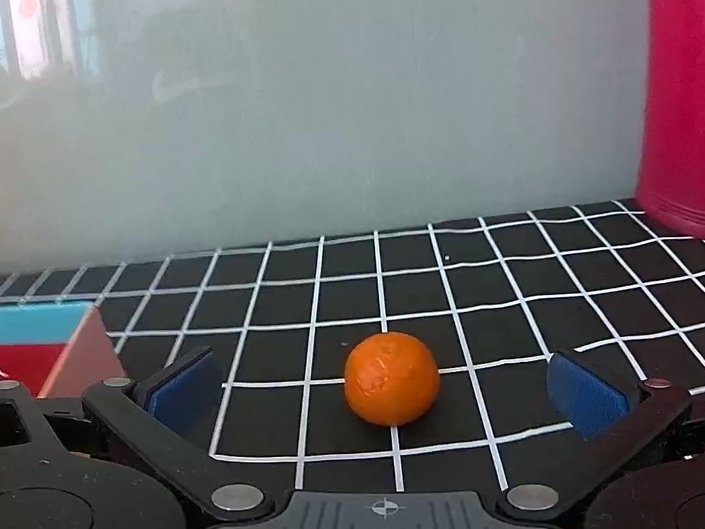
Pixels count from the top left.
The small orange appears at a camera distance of nineteen centimetres.
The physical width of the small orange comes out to four centimetres.
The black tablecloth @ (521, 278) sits twenty-nine centimetres from the camera.
